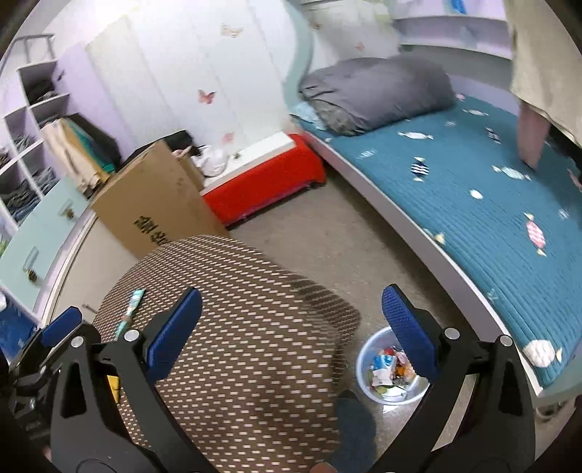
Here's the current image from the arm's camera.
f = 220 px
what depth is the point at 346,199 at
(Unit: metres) 1.401
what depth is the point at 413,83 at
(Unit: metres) 0.913
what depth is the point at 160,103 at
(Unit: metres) 1.201
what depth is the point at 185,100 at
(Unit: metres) 1.259
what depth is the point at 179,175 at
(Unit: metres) 1.091
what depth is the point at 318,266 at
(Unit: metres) 1.137
